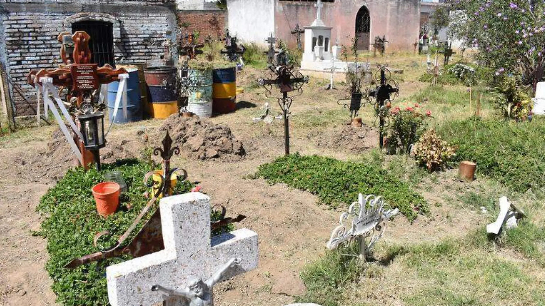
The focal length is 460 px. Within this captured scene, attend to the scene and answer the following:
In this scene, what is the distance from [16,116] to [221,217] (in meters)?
10.3

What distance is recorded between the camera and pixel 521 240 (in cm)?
455

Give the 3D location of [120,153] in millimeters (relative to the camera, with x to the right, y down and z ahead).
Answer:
(-2414, 5, 7295)

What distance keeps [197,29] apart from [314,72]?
990 centimetres

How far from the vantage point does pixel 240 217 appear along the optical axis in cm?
264

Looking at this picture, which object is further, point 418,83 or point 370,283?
point 418,83

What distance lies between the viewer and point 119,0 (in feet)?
39.1

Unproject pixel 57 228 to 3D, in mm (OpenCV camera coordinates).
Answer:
(-2021, 707, 4328)

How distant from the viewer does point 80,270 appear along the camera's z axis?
3560 mm

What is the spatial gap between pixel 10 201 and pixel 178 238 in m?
4.57

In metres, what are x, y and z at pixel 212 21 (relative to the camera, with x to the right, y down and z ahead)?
(-3.37, -7.40, 25.85)

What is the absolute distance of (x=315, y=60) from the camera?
60.4ft

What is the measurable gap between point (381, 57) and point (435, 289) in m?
22.5

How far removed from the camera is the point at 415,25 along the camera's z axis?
27916 mm

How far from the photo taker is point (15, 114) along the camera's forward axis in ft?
36.6

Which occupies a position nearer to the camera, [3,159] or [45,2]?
[3,159]

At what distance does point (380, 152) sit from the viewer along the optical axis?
7.77 metres

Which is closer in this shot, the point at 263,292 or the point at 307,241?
the point at 263,292

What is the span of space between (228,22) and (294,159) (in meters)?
21.3

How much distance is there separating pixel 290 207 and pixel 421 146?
2623 mm

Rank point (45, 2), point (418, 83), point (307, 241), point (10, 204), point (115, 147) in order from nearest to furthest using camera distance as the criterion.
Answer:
1. point (307, 241)
2. point (10, 204)
3. point (115, 147)
4. point (45, 2)
5. point (418, 83)

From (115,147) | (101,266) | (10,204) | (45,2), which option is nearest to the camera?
(101,266)

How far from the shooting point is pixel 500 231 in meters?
4.66
